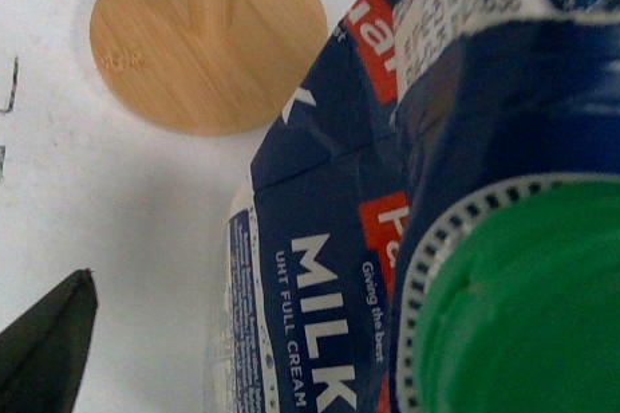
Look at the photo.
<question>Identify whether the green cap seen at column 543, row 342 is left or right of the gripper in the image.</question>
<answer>Right, as far as I can tell.</answer>
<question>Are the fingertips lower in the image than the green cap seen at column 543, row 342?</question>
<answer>No.</answer>
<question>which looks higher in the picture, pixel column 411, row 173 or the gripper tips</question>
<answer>In the picture, pixel column 411, row 173 appears higher than the gripper tips.</answer>
